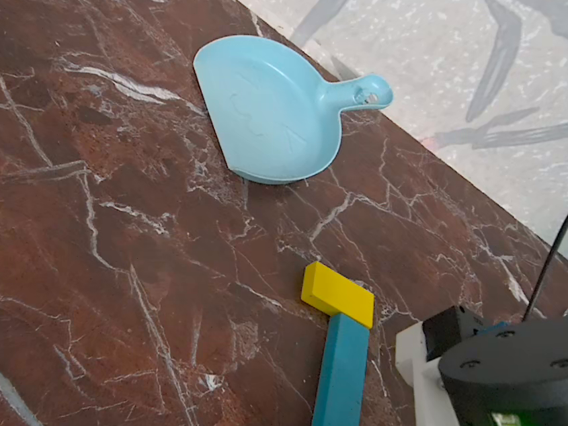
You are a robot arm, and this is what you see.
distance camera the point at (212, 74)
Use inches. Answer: The depth is 16.5 inches.
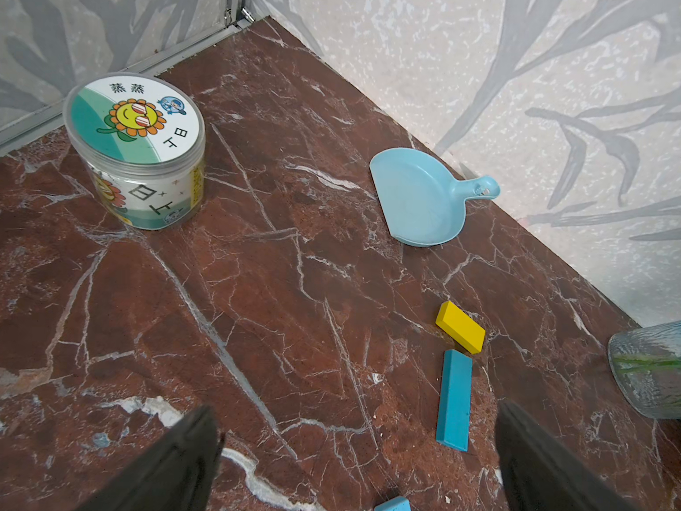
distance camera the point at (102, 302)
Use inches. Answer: The depth is 9.5 inches.
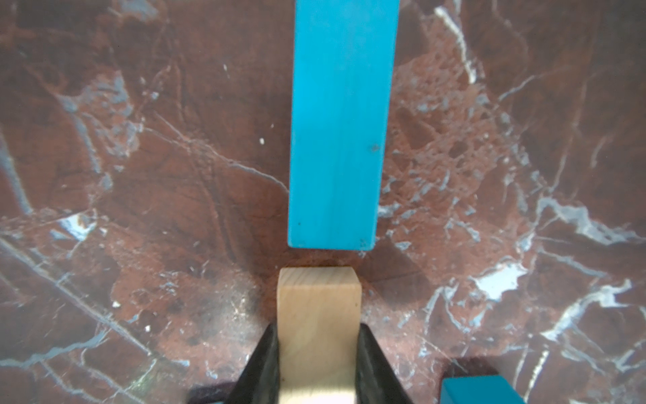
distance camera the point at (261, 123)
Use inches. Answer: The depth is 3.2 inches.
